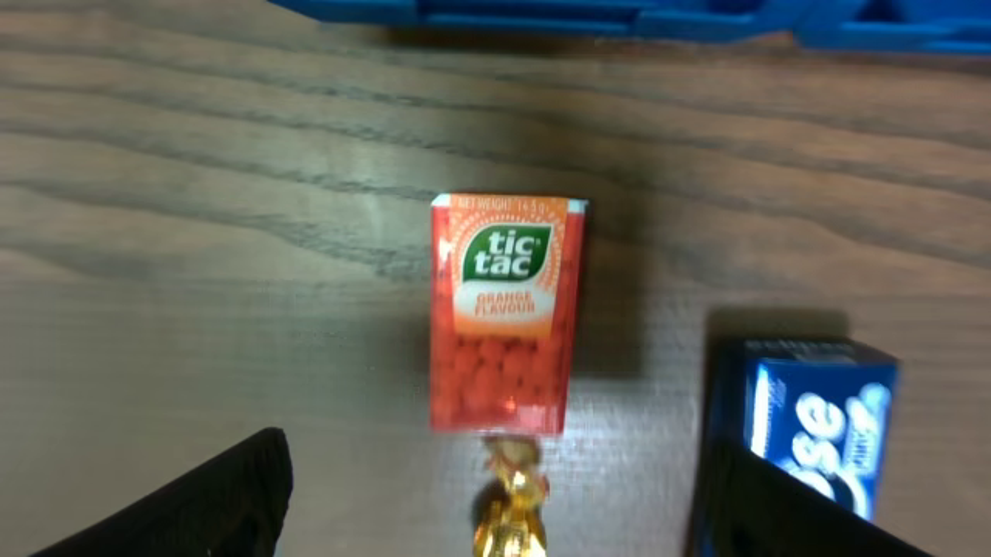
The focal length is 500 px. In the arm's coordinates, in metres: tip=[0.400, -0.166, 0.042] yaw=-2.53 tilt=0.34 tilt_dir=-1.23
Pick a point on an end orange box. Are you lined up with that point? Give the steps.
End orange box: at (508, 310)
Spot straight below the gripper: (481, 394)
Offset right in the image ≈ 0.007 m
Offset up in the image ≈ 0.023 m
Image right, in the arm's axes = (cos(yaw), sin(yaw)) = (cos(-2.53), sin(-2.53)) = (-0.819, -0.574)
Image up, in the arm's axes = (-sin(yaw), cos(yaw)) = (0.574, -0.819)
Move = offset right × image right + offset up × image up = 0.007 × (-0.819, -0.574) + 0.023 × (0.574, -0.819) = (0.007, -0.023) m
New position = tip + move = (0.400, -0.166) + (0.007, -0.023) = (0.407, -0.189) m
Length of the move = √(0.007² + (-0.023)²) = 0.024 m
Lined up (within 0.02 m)? 0.024 ≥ 0.02, so no
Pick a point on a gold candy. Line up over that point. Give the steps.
Gold candy: at (514, 503)
Spot straight below the gripper: (481, 394)
Offset right in the image ≈ 0.010 m
Offset up in the image ≈ -0.038 m
Image right, in the arm's axes = (cos(yaw), sin(yaw)) = (cos(-2.53), sin(-2.53)) = (-0.819, -0.574)
Image up, in the arm's axes = (-sin(yaw), cos(yaw)) = (0.574, -0.819)
Move = offset right × image right + offset up × image up = 0.010 × (-0.819, -0.574) + (-0.038) × (0.574, -0.819) = (-0.030, 0.025) m
New position = tip + move = (0.400, -0.166) + (-0.030, 0.025) = (0.370, -0.141) m
Length of the move = √((-0.030)² + 0.025²) = 0.039 m
Lined up before moving (within 0.02 m)? 0.039 ≥ 0.02, so no
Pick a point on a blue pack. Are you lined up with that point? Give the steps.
Blue pack: at (805, 426)
Spot straight below the gripper: (481, 394)
Offset right in the image ≈ 0.080 m
Offset up in the image ≈ -0.004 m
Image right, in the arm's axes = (cos(yaw), sin(yaw)) = (cos(-2.53), sin(-2.53)) = (-0.819, -0.574)
Image up, in the arm's axes = (-sin(yaw), cos(yaw)) = (0.574, -0.819)
Move = offset right × image right + offset up × image up = 0.080 × (-0.819, -0.574) + (-0.004) × (0.574, -0.819) = (-0.068, -0.043) m
New position = tip + move = (0.400, -0.166) + (-0.068, -0.043) = (0.332, -0.209) m
Length of the move = √((-0.068)² + (-0.043)²) = 0.080 m
Lined up (within 0.02 m)? 0.080 ≥ 0.02, so no
